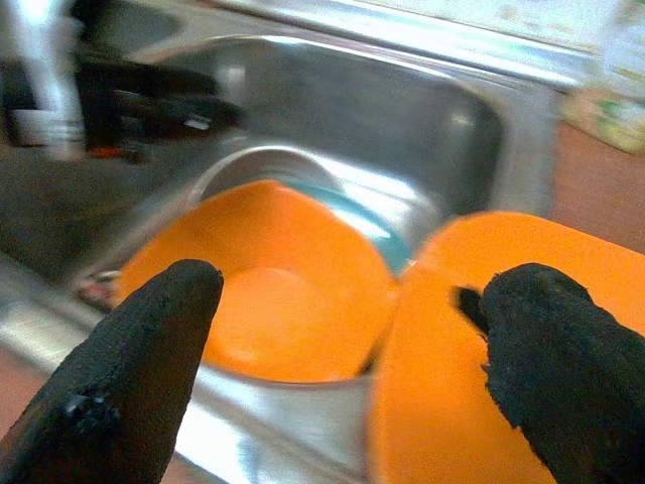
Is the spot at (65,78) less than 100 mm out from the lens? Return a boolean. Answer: False
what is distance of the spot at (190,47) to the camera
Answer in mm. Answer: Around 438 mm.
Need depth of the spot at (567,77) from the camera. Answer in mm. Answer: Around 401 mm.
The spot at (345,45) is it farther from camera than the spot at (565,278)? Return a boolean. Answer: True
